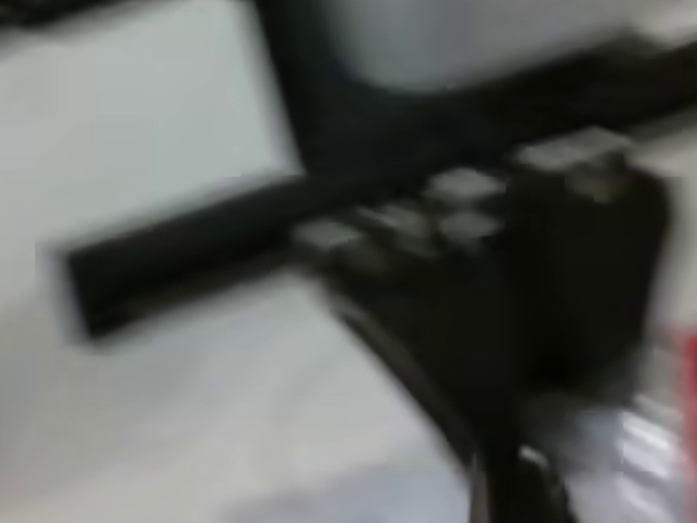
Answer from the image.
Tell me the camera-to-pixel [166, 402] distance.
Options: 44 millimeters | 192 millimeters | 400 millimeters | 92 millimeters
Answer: 400 millimeters
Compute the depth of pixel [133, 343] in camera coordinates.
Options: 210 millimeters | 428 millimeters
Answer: 428 millimeters
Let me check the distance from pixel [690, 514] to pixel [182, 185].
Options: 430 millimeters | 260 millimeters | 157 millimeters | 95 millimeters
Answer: 260 millimeters
